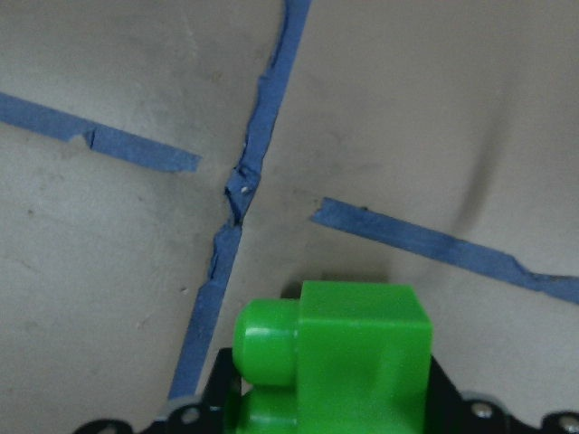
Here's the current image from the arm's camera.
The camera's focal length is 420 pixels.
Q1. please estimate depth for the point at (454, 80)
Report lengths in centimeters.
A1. 14.0

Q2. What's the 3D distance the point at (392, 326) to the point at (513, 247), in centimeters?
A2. 6.5

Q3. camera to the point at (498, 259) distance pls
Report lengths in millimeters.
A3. 152

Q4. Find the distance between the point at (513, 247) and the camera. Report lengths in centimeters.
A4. 15.1

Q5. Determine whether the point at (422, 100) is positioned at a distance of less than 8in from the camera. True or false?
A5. True.

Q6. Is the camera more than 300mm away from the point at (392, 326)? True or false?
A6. False.

